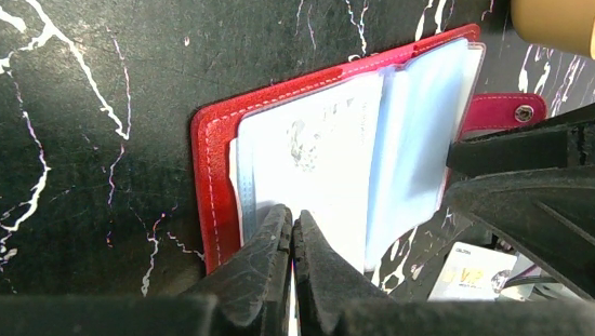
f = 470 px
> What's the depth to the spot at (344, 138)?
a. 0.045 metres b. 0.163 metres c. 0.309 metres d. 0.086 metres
b.
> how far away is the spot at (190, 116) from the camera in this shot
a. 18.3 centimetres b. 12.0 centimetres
b.
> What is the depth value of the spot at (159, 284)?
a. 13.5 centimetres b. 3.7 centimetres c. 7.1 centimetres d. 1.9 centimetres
a.
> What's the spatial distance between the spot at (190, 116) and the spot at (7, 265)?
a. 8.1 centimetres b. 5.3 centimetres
b.
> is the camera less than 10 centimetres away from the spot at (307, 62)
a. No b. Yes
a.
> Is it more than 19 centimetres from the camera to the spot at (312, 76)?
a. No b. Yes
a.
